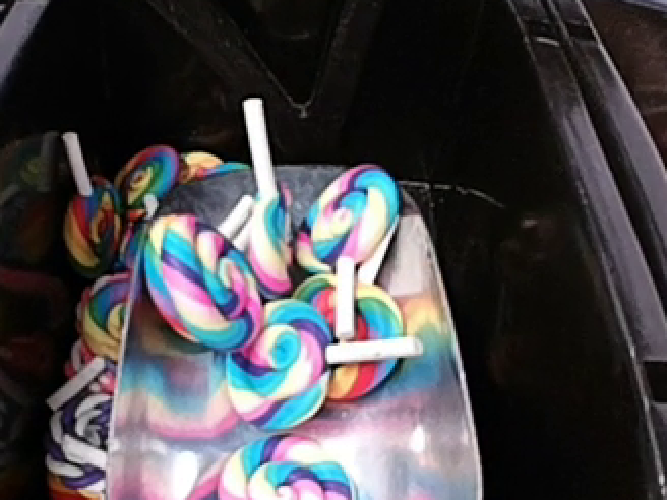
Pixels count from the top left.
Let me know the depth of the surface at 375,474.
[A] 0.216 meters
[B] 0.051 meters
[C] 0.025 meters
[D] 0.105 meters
D

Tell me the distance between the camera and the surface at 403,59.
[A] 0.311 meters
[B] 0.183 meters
B

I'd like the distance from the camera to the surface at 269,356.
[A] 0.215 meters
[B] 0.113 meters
B

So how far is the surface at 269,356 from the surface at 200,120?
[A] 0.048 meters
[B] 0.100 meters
B

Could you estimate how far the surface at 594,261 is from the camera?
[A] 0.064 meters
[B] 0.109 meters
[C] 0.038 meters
B

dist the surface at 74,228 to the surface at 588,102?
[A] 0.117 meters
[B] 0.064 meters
A

